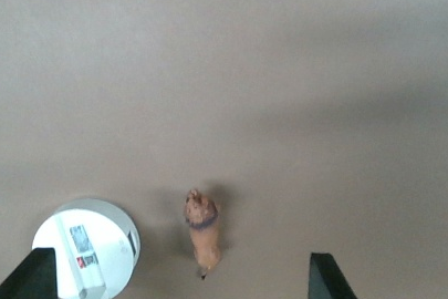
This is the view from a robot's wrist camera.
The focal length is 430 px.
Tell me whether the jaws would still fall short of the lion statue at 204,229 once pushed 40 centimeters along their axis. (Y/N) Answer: N
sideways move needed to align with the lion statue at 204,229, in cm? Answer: 0.4 centimeters to the right
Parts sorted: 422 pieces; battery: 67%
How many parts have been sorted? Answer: 422 pieces
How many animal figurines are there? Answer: Just one
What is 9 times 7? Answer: Nine times seven is 63.
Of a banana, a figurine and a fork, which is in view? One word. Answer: Figurine
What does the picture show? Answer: A small orange-brown animal figure and a round white object lie on a plain beige surface, with dark gripper fingers at the bottom edge.
